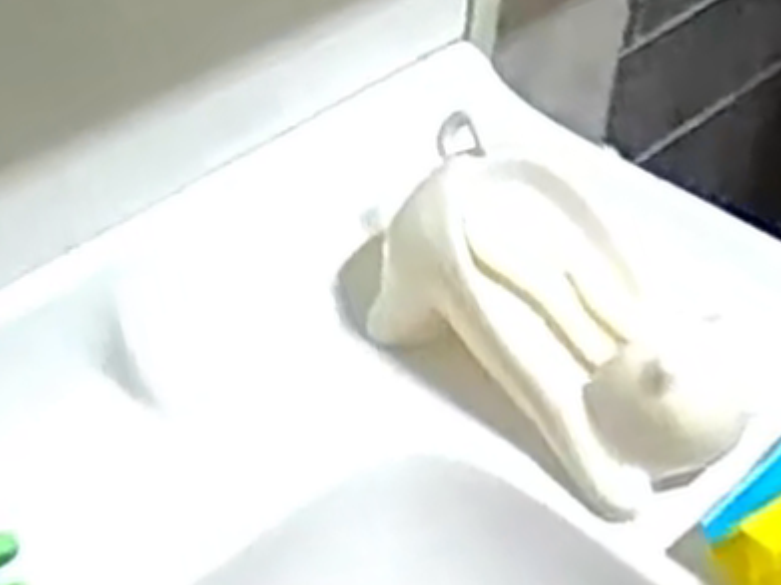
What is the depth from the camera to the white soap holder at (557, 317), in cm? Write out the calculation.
Opposite edges: (400, 205), (727, 454)
True size across the line of sight ≈ 16.5 cm
Apparent size = sqrt((727 - 400)^2 + (454 - 205)^2) = 411 px
Focal length ≈ 1550 px
Depth = focal length * true size / apparent size = 1550 * 16.5 / 411 = 62.2 cm
